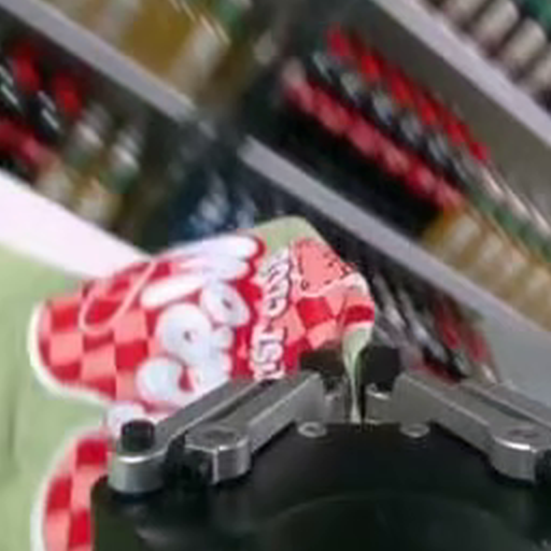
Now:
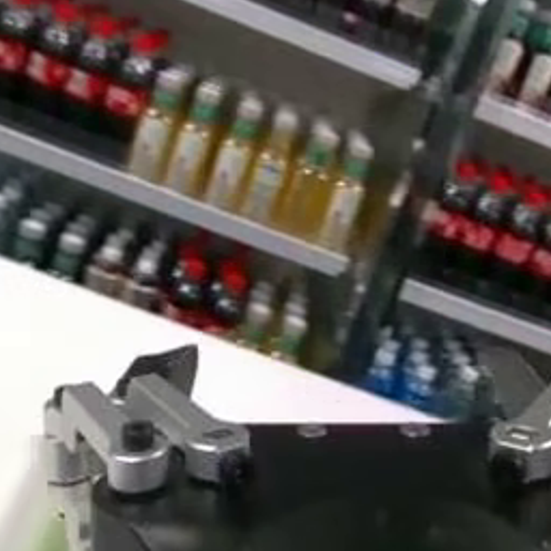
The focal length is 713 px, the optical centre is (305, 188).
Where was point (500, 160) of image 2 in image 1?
[375, 43]
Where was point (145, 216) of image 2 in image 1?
out of view
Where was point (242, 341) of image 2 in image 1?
[61, 165]
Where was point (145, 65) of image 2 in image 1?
out of view
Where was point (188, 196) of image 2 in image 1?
out of view
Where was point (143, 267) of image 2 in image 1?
out of view
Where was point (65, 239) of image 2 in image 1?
out of view
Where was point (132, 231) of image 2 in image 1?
out of view
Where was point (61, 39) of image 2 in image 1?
out of view
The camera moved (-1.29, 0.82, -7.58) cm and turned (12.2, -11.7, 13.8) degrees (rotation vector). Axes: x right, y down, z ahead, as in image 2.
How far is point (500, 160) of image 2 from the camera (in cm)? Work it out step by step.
In image 1: (375, 43)
Lens distortion: small
Without the rotation = (375, 43) rotated by (-12.2, 11.7, -13.8) degrees = (503, 163)
Parallax in x = 503 - 500 = 3 px, too small to triangulate
Depth: about 153.3 cm
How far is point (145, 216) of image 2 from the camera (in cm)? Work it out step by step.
In image 1: out of view, so can't triangulate
Depth: about 146.2 cm
